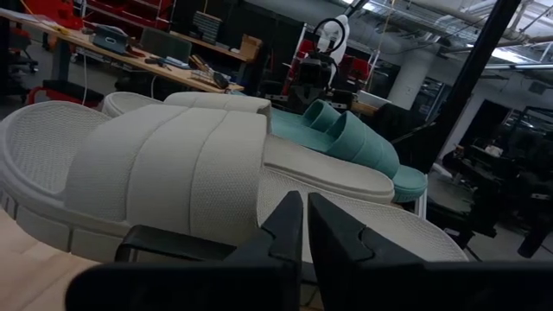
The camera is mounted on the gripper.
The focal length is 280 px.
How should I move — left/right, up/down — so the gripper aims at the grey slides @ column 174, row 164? 5.1 cm to the left; 1.6 cm up.
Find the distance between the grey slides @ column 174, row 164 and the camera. 10.9 cm.
